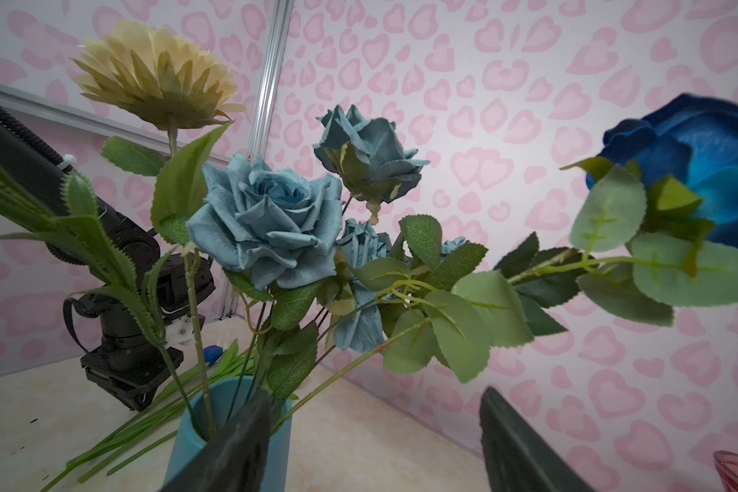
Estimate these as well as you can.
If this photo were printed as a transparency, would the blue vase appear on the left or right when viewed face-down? right
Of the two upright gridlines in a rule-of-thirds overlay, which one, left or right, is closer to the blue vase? left
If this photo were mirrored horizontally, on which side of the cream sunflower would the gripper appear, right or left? left
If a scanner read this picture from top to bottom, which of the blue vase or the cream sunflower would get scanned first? the cream sunflower
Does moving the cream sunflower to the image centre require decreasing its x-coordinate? no
